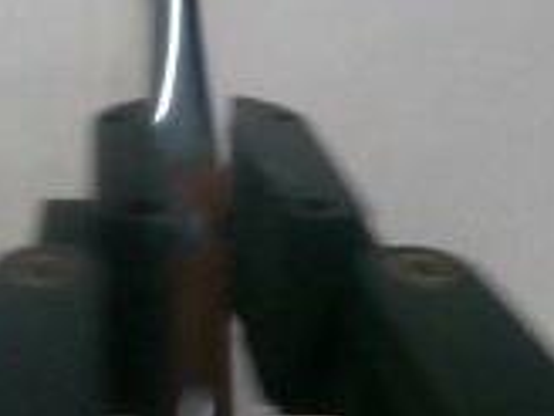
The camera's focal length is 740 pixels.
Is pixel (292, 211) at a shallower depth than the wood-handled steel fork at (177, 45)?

Yes

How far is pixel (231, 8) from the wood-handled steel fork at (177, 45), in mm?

18 millimetres

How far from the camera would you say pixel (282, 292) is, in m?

0.087 metres

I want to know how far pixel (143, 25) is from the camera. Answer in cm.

12.9 centimetres

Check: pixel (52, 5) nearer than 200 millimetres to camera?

Yes

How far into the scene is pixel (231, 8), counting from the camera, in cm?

13.5 centimetres

